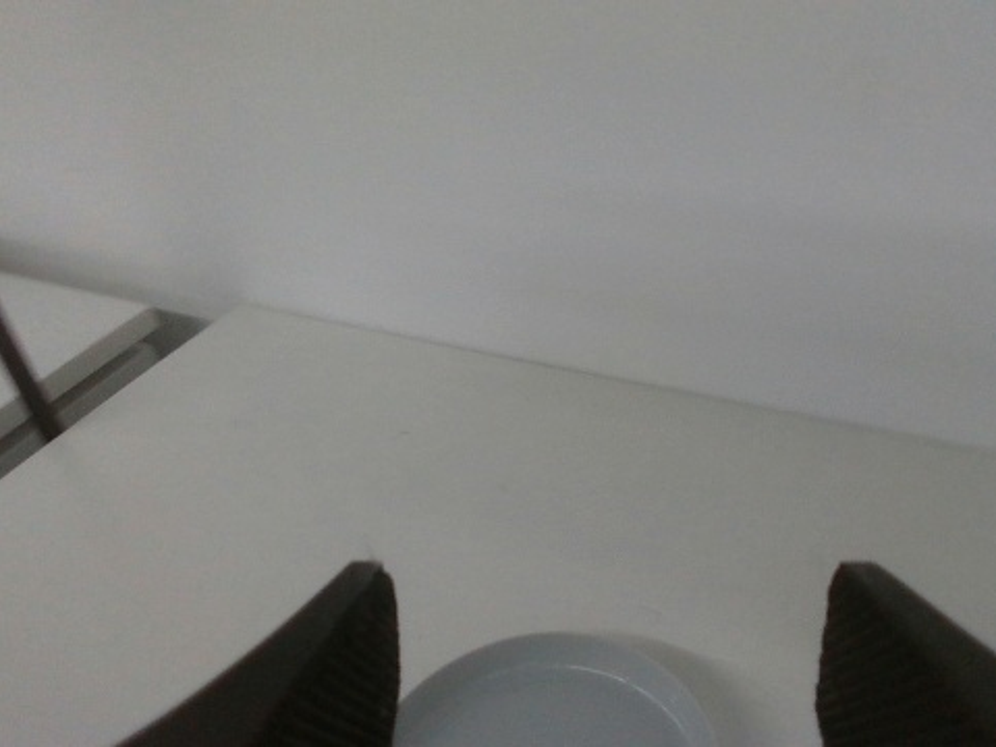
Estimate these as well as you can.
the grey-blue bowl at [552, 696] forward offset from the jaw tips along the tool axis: 0.327 m.
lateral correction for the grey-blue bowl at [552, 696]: Left.
